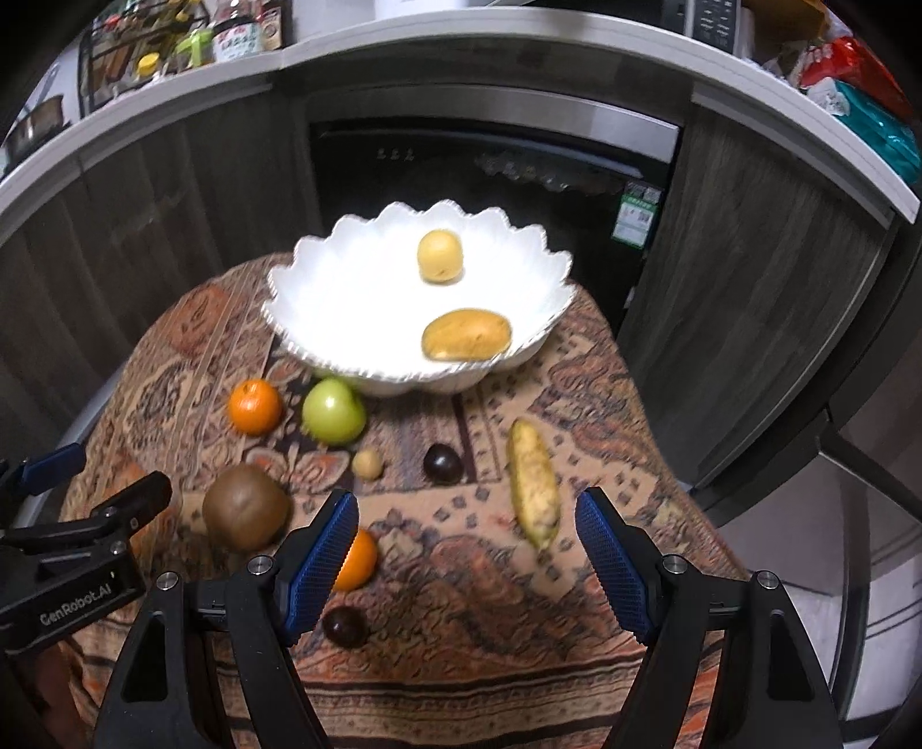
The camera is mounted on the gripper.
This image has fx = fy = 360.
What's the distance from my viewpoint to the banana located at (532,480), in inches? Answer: 8.6 inches
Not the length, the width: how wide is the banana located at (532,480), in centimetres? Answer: 3.1 centimetres
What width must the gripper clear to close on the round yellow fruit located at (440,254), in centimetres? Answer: 5.0 centimetres
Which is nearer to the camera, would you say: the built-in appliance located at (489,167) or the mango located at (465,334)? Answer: the mango
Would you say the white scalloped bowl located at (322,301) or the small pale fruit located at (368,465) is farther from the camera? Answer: the white scalloped bowl
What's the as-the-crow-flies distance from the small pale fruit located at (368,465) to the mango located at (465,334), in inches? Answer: 5.0 inches
